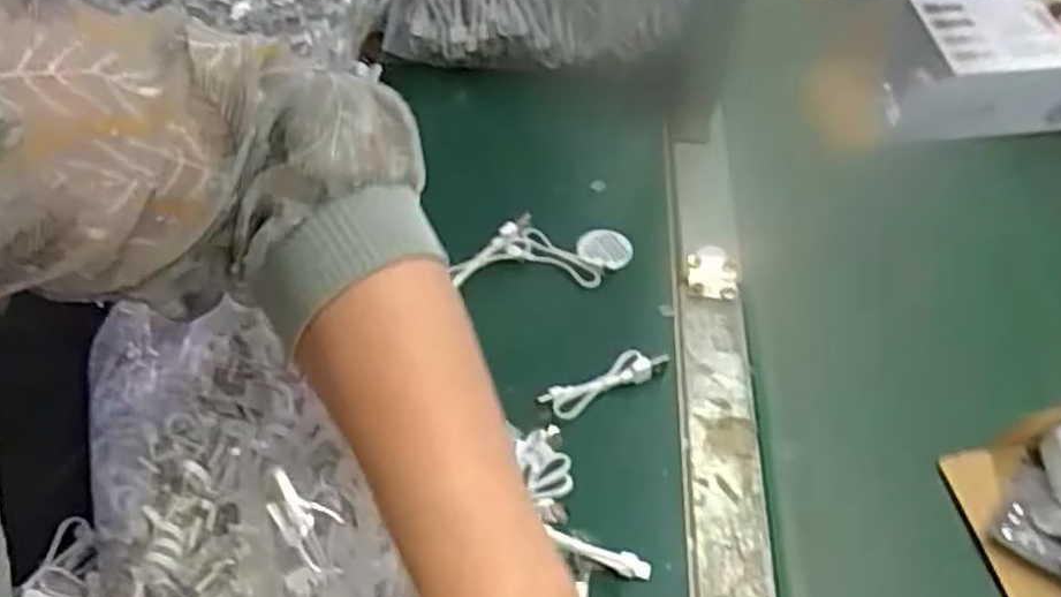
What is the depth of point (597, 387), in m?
0.479
